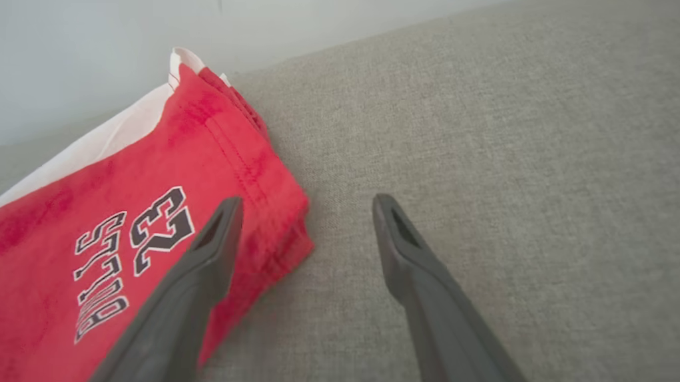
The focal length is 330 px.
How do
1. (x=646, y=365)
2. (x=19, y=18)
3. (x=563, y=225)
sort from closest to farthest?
1. (x=646, y=365)
2. (x=563, y=225)
3. (x=19, y=18)

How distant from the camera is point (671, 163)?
13.5 cm

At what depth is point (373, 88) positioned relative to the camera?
0.633 feet

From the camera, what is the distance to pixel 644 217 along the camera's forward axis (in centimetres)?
12.5

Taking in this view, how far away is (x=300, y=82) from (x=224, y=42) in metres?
0.158

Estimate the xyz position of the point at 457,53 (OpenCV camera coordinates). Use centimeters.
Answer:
(7.3, -8.5, 20.2)

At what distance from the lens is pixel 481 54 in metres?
0.197

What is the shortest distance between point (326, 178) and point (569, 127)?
0.115 metres

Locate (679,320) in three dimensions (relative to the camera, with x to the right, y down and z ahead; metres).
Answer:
(0.106, 0.041, 0.105)

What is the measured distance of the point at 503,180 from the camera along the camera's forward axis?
14.2 cm

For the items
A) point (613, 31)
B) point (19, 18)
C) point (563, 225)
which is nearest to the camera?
point (563, 225)

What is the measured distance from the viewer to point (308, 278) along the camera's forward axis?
128mm

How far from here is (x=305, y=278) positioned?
0.128 meters

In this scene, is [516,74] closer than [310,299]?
No

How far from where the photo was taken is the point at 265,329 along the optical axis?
0.392ft

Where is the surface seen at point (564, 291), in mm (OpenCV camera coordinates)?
(75, 34, 115)

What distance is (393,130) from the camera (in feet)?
0.554

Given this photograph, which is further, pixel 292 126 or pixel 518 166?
pixel 292 126

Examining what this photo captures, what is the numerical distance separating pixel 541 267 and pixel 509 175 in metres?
0.041

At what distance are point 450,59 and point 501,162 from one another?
8.6 centimetres

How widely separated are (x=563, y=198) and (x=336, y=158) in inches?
3.80

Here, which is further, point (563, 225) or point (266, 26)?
point (266, 26)
